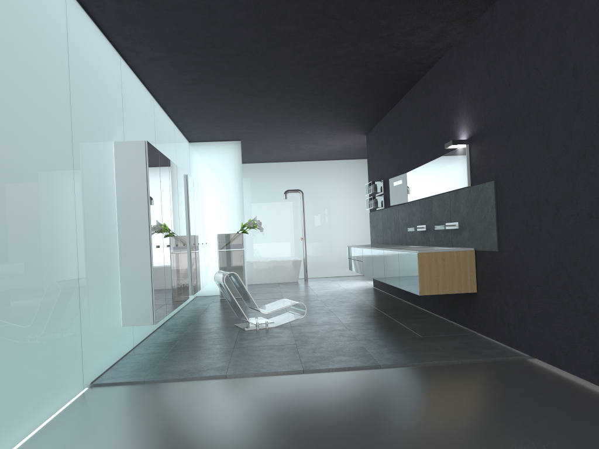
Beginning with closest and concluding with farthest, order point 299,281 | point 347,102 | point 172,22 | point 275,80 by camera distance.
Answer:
point 172,22 → point 275,80 → point 347,102 → point 299,281

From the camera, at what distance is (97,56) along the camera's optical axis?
5.74 meters

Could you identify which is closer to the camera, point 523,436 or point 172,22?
point 523,436

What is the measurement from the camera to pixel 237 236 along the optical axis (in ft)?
39.2

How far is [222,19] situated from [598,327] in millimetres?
4801

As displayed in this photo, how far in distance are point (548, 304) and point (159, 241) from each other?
4.56m

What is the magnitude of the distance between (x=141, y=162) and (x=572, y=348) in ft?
16.3

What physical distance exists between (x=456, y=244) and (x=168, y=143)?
574 centimetres

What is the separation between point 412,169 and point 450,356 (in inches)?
174

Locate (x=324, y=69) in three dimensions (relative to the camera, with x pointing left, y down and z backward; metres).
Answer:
(-0.38, -2.46, -7.68)

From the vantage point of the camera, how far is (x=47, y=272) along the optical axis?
416 centimetres

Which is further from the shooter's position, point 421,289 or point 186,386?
point 421,289

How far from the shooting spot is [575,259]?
4.41m

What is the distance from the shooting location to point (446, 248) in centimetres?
728

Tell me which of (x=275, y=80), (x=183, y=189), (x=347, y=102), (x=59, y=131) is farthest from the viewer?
(x=347, y=102)

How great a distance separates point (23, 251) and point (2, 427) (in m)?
1.20

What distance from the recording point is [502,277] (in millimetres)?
5795

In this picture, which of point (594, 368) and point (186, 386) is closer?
point (594, 368)

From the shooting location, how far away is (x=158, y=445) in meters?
3.46

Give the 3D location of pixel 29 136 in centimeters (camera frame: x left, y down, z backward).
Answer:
(206, -76, -396)

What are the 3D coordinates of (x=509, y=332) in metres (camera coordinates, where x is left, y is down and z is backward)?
(-2.31, 1.07, -5.71)

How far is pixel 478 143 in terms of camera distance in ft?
20.6

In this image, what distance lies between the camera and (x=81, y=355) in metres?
4.81
